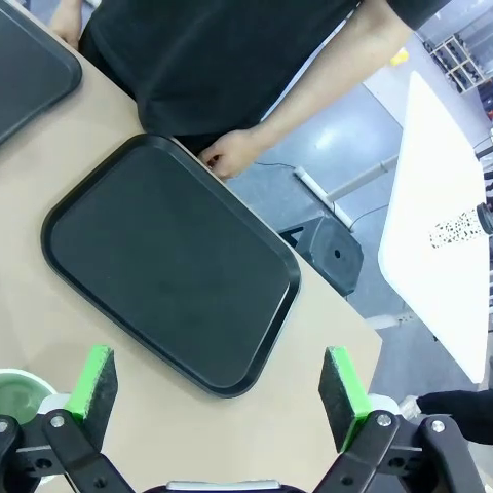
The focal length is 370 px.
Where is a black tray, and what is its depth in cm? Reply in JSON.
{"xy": [150, 238], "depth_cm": 48.4}
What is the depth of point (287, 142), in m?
2.000
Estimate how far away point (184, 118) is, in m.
0.548
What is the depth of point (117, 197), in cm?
47.8
